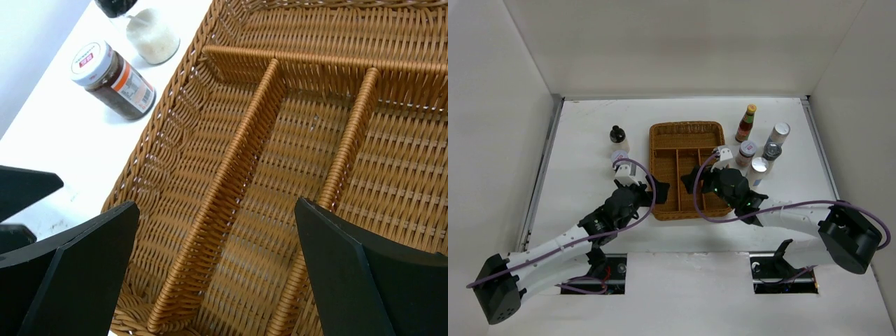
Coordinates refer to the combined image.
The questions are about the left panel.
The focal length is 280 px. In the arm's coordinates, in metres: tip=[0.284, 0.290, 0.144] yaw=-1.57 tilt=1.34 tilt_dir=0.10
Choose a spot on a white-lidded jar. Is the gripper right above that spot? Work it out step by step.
White-lidded jar: pixel (112, 77)
Spot straight below the gripper: (272, 243)
Gap right in the image ≈ -0.157 m
Gap up in the image ≈ 0.196 m
Image right, in the arm's axes = (cos(yaw), sin(yaw)) = (cos(-1.57), sin(-1.57)) = (0.001, -1.000)
Image up, in the arm's axes = (-sin(yaw), cos(yaw)) = (1.000, 0.001)
Move = gap right × image right + gap up × image up = -0.157 × (0.001, -1.000) + 0.196 × (1.000, 0.001) = (0.196, 0.157) m
Target = tip + move = (0.284, 0.290) + (0.196, 0.157) = (0.480, 0.447) m
Length of the move = √(0.196² + 0.157²) = 0.251 m
Lined up (within 0.02 m)? 0.251 ≥ 0.02, so no
